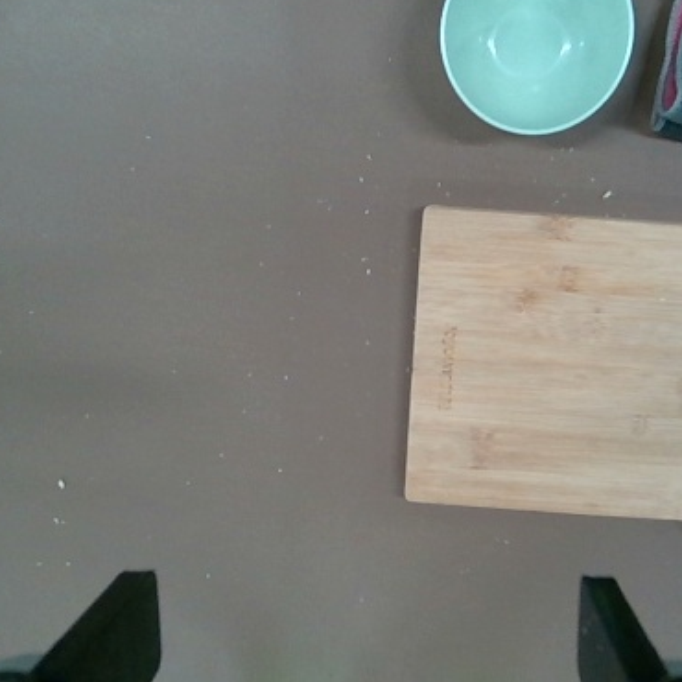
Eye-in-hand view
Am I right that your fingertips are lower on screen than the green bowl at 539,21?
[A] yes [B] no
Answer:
A
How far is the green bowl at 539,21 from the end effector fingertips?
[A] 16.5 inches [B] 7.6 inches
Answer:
A
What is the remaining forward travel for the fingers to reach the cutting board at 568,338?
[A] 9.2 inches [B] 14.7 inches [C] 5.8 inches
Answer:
B
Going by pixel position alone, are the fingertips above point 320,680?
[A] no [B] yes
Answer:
B
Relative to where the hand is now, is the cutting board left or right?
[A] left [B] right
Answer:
B
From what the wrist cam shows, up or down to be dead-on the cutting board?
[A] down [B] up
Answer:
B
